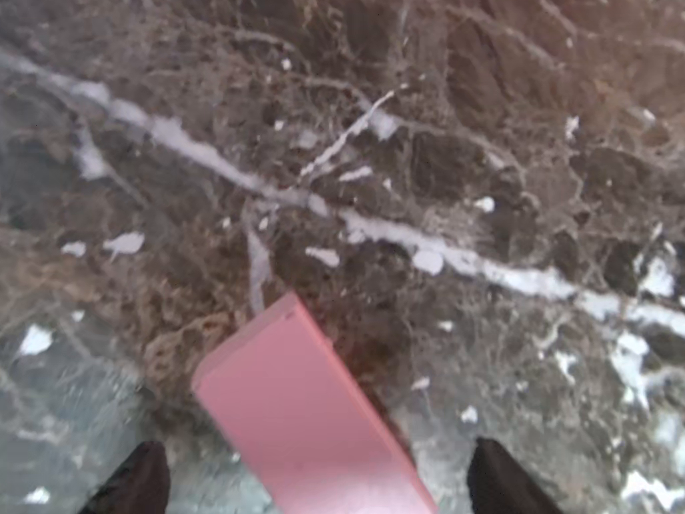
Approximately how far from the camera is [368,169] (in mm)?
114

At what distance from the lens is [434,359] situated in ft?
0.408

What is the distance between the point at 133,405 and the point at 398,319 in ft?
0.229

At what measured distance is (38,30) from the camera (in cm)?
9.6

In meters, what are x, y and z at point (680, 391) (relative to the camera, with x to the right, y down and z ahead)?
(0.096, 0.035, 0.139)

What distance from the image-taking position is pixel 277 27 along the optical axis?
4.13 inches

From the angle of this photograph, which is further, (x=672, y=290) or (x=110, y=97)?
(x=672, y=290)

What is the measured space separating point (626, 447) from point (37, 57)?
0.183 meters

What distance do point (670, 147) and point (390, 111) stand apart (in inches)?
3.15

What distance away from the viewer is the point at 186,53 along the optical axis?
10.2 centimetres

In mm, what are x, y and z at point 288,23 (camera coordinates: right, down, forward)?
(-14, -54, 105)

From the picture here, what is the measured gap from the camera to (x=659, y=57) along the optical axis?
4.85 inches

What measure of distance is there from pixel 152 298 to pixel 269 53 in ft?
0.209

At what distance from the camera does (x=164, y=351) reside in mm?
112

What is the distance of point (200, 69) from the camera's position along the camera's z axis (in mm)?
103

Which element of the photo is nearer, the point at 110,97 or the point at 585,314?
the point at 110,97

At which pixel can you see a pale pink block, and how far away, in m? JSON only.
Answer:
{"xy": [295, 411], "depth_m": 0.103}
